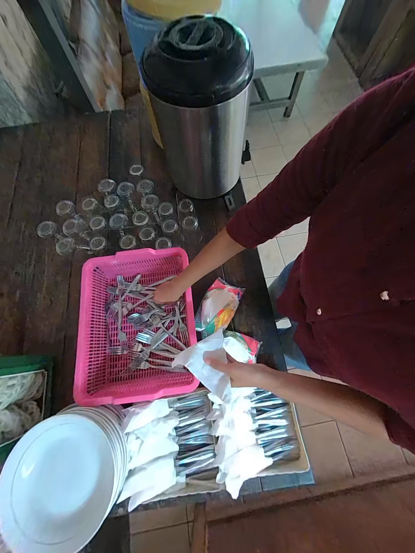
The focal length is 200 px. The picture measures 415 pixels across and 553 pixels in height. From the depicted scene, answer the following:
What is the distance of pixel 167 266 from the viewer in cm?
67.5

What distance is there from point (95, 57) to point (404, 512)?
2953 mm

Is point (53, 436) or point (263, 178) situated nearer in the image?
point (53, 436)

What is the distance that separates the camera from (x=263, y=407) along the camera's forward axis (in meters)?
0.55

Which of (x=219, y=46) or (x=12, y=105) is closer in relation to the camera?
(x=219, y=46)

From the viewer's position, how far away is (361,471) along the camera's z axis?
1038 mm

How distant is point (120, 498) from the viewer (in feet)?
1.41

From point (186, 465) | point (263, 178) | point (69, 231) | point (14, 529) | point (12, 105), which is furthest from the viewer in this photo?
point (263, 178)

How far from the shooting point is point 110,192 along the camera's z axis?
73.9 cm

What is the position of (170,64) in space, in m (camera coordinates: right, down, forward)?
(-0.076, -0.430, 0.405)

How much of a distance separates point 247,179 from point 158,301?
55.25 inches

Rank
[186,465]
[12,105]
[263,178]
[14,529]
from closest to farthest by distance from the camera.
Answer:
1. [14,529]
2. [186,465]
3. [12,105]
4. [263,178]

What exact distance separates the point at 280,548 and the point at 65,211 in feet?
4.83

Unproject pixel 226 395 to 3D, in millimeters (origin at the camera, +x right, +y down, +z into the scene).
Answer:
(34, 218, 367)

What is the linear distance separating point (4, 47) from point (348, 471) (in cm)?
285.7

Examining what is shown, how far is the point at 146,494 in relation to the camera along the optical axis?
45.4 centimetres

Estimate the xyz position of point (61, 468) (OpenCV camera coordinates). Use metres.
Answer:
(-0.308, 0.406, 0.423)

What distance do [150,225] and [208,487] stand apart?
773mm

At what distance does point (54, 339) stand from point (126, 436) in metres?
0.41

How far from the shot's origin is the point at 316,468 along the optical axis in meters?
1.08

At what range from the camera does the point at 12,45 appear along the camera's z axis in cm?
110.1

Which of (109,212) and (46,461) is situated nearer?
(46,461)

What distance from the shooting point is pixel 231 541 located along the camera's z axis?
80.5cm
